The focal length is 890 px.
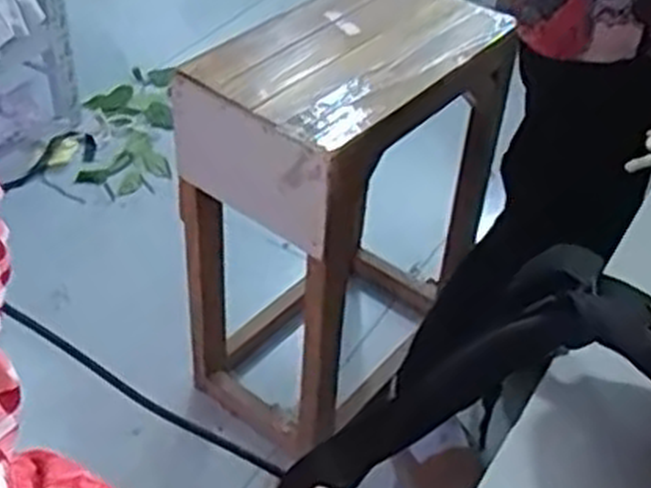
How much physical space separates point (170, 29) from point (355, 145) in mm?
1657

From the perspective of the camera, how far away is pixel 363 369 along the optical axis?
1425mm

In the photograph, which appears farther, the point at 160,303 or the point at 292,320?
the point at 160,303

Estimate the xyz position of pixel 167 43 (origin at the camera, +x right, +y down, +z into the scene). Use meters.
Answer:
(-0.440, -0.558, 2.446)

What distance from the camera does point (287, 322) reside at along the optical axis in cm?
133.6

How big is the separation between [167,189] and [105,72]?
0.815 metres

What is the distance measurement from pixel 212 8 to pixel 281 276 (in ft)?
3.849

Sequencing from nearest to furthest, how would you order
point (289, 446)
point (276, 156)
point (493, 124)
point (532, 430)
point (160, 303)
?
point (532, 430), point (276, 156), point (493, 124), point (289, 446), point (160, 303)

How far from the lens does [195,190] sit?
3.530 feet

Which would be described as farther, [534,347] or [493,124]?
[493,124]

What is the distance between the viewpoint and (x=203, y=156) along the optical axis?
1024 millimetres

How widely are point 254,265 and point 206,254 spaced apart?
1.364 ft

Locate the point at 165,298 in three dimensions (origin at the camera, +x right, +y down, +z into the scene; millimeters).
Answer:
(-308, 105, 1709)

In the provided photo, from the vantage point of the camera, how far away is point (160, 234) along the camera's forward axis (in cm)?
170.8

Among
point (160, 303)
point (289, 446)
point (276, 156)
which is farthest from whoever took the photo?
point (160, 303)

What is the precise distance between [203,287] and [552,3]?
61.0 centimetres

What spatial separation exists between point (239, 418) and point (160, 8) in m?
1.499

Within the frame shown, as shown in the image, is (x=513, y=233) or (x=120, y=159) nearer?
(x=513, y=233)

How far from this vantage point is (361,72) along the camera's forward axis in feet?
3.469

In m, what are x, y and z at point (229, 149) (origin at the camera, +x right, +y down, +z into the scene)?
(-0.106, -0.104, 0.977)

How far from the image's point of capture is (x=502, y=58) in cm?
113.9

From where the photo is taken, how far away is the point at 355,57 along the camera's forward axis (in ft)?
3.521

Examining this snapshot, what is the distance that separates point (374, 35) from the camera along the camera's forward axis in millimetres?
1083
